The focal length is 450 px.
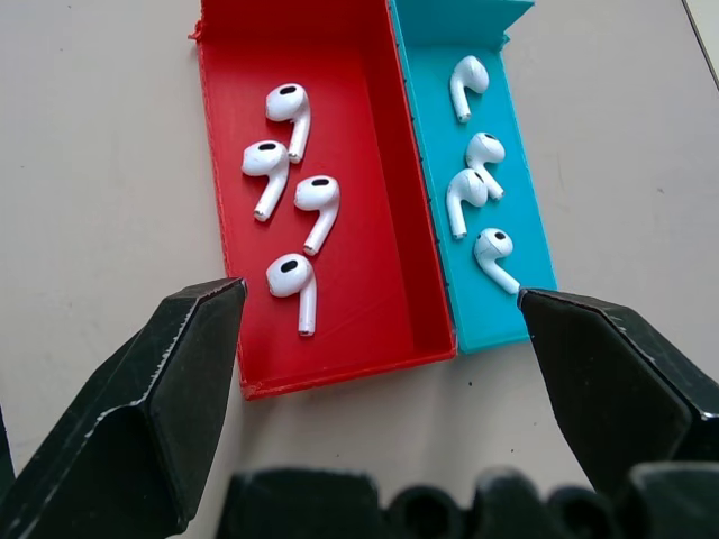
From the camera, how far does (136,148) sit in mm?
171

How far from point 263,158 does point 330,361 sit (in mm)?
81

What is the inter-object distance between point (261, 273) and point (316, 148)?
5.8 cm

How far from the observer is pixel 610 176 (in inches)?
9.17

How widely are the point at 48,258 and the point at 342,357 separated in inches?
4.38

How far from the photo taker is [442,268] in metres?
0.161

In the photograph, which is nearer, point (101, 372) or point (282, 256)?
point (101, 372)

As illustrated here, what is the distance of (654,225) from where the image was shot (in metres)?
0.234

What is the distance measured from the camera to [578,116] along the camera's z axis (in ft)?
0.774

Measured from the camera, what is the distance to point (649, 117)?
25.1 centimetres

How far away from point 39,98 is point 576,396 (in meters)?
0.200

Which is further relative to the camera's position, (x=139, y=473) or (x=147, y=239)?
(x=147, y=239)

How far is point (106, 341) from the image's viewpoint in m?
0.154

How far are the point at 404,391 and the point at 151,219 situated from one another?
0.120 m

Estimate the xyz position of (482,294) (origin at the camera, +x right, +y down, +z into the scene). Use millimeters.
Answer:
(56, 12, 195)

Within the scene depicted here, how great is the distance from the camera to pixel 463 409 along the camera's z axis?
0.607ft

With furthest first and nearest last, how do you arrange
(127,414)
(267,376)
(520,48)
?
(520,48) → (267,376) → (127,414)

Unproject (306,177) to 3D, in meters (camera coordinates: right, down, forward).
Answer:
(-0.020, -0.037, 0.183)

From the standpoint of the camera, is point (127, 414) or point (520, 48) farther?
point (520, 48)

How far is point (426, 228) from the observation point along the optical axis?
0.165 m

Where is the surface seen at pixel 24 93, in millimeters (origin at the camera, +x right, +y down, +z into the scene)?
(-123, -65, 163)

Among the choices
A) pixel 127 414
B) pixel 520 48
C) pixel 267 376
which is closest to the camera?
pixel 127 414

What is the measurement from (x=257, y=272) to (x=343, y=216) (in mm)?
42
